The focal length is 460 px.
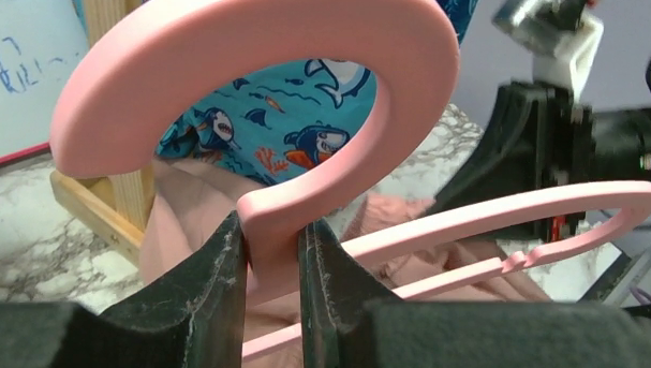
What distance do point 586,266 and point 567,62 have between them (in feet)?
1.763

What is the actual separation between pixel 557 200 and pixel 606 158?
0.158 metres

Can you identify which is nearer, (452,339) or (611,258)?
(452,339)

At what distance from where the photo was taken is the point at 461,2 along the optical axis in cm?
36.4

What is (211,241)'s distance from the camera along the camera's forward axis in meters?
0.113

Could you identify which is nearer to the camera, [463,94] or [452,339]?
[452,339]

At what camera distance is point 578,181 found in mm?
293

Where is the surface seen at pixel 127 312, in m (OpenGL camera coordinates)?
(-0.031, -0.020, -0.071)

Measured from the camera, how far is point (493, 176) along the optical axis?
0.313 meters

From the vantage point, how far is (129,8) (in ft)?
0.993

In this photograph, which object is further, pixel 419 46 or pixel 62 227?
pixel 62 227

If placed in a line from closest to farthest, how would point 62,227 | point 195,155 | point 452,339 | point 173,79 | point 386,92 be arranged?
point 452,339, point 173,79, point 386,92, point 62,227, point 195,155

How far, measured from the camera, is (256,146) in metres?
0.491

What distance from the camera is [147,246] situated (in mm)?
456

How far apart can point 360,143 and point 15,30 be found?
1.872 ft

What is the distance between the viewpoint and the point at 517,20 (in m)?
0.291

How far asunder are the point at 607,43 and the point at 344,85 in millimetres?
536

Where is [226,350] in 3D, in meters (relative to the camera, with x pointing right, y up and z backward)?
(-0.017, -0.029, -0.081)

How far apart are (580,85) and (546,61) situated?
0.082 ft

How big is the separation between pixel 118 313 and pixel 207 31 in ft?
0.143

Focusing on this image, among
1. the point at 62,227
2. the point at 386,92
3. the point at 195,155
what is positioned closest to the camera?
the point at 386,92

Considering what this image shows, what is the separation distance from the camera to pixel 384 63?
0.265 feet

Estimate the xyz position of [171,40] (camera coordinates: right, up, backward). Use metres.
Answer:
(-0.022, 0.020, -0.063)
